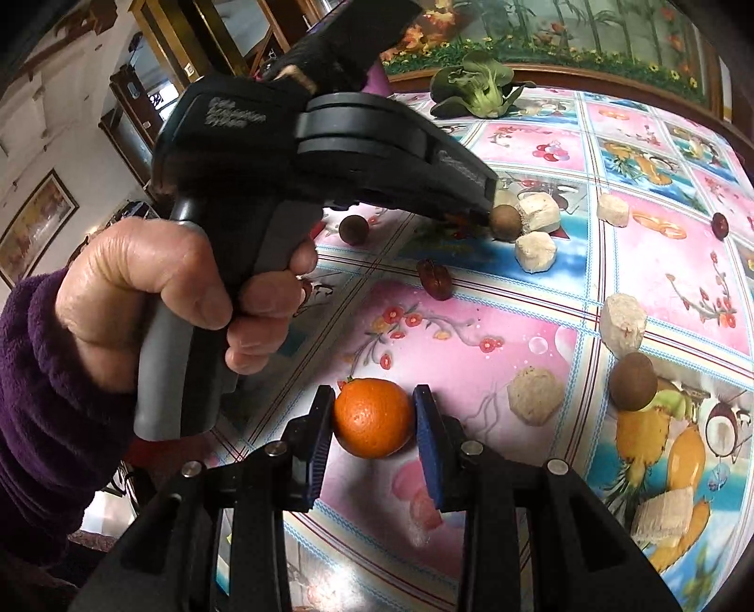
**Question:** farther from camera: the pale chunk at (535, 249) or the brown round fruit at (354, 228)?
**Answer:** the brown round fruit

**Question:** Estimate the brown round fruit at (354, 228)'s real width, not how big it looks in the image. [centimetres]
**Answer:** around 2.3 cm

**Question:** For this image, determine the depth of the orange at (372, 413). [centimetres]
**Answer:** around 10.2 cm

